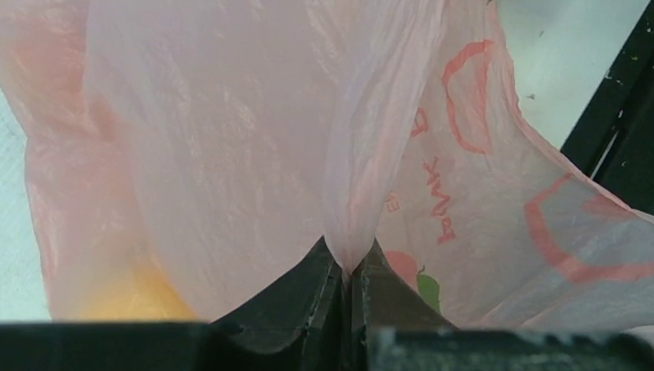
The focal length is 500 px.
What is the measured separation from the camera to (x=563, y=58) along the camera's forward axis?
353mm

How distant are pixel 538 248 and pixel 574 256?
0.018m

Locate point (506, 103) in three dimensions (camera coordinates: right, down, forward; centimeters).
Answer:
(10.4, -4.7, 27.8)

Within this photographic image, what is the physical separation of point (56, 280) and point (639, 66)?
42.9 cm

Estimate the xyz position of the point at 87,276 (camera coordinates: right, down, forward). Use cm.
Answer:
(-14.3, 5.5, 31.2)

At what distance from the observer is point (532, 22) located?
35.6cm

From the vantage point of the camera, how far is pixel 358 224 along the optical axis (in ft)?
0.387

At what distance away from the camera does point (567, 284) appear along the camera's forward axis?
0.700ft

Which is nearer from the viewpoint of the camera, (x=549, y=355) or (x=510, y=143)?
(x=549, y=355)

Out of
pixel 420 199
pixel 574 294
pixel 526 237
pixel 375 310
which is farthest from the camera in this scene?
pixel 420 199

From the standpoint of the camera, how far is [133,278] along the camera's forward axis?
0.297 meters

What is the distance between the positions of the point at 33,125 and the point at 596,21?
1.318 ft

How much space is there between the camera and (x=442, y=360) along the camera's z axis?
31 millimetres

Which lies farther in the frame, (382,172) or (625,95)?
(625,95)

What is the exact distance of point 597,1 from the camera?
14.16 inches

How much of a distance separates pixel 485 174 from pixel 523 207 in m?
0.030

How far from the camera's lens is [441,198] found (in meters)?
0.284

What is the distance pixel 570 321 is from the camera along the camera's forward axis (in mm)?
202

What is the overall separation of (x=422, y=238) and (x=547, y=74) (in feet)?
0.550

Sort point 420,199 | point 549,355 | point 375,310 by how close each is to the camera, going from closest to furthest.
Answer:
1. point 549,355
2. point 375,310
3. point 420,199

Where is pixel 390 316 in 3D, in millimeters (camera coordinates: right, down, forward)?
(10, 21, 80)

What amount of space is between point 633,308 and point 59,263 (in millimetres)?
317

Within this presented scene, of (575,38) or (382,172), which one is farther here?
(575,38)
